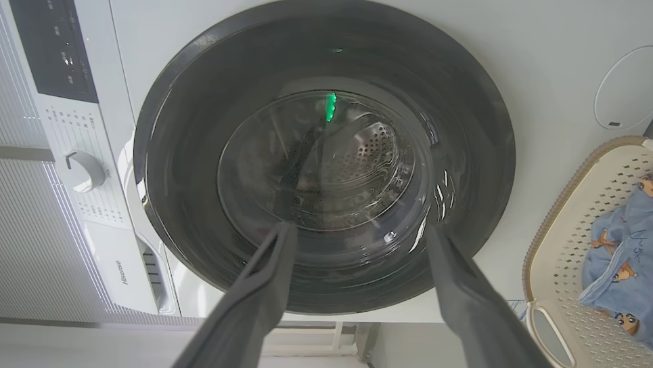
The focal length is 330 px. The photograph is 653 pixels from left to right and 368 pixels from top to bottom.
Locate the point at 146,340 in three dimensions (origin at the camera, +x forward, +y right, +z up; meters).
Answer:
(1.613, -0.849, -0.739)

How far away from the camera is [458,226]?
0.442 m

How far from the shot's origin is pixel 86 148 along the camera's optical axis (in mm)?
423

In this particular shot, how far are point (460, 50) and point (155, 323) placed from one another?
188.2cm

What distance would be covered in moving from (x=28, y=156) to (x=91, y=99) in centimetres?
117.2

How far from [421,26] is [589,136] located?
0.981ft

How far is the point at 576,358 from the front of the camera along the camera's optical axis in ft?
1.279

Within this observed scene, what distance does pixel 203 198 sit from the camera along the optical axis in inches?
17.38

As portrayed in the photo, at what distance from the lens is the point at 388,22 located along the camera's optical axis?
11.54 inches

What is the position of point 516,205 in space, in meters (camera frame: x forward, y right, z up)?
(0.469, 0.281, -0.032)

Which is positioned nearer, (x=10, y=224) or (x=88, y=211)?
(x=88, y=211)

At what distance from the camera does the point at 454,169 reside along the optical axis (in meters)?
0.401

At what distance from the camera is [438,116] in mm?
367

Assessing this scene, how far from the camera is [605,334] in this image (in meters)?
0.410

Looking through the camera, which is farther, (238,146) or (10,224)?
(10,224)

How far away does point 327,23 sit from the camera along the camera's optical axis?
0.295m

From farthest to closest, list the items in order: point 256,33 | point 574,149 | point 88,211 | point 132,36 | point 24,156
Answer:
point 24,156 > point 88,211 > point 574,149 > point 132,36 > point 256,33

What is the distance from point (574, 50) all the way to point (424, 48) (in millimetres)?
197

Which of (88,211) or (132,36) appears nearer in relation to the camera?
(132,36)

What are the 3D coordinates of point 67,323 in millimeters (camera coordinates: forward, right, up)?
(1704, -1293, -696)

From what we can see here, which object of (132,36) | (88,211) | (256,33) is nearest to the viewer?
(256,33)

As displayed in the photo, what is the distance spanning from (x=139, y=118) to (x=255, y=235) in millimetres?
225

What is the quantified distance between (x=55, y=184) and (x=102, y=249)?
3.416ft
